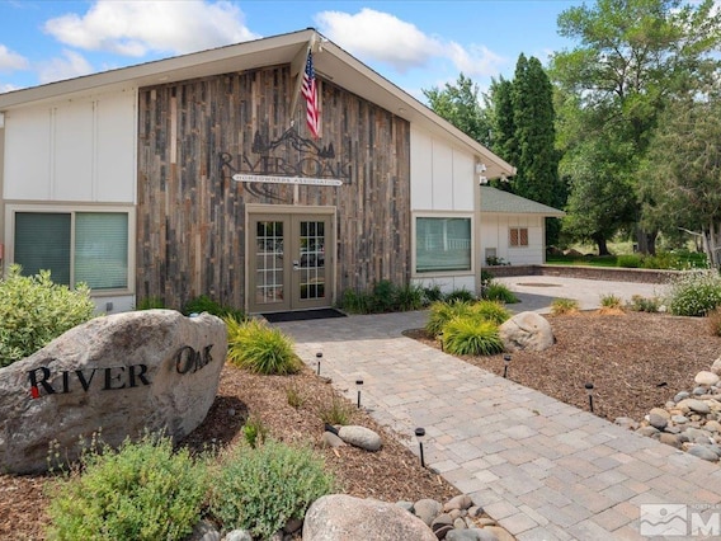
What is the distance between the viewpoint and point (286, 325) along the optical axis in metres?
10.1

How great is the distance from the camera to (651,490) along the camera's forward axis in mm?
3768

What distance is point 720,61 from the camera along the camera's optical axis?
27.1 m

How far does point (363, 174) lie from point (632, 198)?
79.3 ft

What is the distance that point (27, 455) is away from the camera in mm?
3526

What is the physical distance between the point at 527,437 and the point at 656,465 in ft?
3.64

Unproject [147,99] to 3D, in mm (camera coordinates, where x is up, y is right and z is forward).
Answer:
(3390, -4220, 9554)

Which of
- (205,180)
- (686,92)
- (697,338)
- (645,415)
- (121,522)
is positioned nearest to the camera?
(121,522)

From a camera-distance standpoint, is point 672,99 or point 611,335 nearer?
point 611,335

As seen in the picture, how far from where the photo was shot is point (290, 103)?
11010 millimetres

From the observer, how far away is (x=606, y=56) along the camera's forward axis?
31.0 metres

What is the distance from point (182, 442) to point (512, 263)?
22.6 metres

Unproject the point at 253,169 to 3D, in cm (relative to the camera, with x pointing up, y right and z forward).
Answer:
(224, -238, 1064)

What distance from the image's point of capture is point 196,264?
1011 centimetres

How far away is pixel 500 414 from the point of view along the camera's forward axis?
17.6 ft

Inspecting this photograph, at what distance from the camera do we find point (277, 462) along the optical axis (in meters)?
3.29

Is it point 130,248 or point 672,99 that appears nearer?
point 130,248

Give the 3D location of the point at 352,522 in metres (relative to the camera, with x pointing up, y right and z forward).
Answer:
(-1.45, -0.05, 2.76)

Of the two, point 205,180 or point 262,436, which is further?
point 205,180

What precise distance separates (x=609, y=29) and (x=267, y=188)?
95.9ft

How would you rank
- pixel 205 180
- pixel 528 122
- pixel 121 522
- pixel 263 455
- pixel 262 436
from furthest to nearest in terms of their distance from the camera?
1. pixel 528 122
2. pixel 205 180
3. pixel 262 436
4. pixel 263 455
5. pixel 121 522

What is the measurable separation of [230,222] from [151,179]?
1758 mm

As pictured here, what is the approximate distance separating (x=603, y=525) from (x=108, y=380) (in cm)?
376
